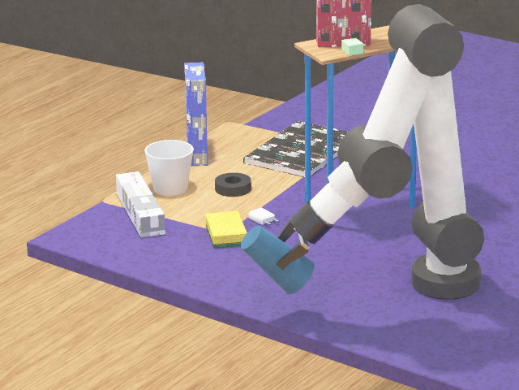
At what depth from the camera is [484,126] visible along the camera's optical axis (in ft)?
11.851

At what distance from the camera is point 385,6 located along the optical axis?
5.853 metres

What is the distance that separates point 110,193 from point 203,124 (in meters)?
2.149

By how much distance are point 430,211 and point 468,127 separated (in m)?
0.725

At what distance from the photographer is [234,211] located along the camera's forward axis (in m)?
3.204

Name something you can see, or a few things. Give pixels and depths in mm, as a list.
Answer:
- cup (271, 254): 2832 mm
- block (352, 46): 3069 mm

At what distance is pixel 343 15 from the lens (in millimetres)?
3093

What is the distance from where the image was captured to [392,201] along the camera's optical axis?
129.75 inches

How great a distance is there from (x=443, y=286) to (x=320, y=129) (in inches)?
28.41

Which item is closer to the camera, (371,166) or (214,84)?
(371,166)

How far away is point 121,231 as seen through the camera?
3195 millimetres

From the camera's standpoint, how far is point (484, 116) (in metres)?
3.659

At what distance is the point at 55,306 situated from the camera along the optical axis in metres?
4.870

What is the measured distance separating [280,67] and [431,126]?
131.94 inches

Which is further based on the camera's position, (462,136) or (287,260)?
(462,136)

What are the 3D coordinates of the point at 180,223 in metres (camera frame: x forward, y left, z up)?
(3.220, 0.142, -0.052)

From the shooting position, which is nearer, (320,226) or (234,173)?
(320,226)

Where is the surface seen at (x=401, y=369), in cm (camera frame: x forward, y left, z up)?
(275.1, -21.7, -26.7)
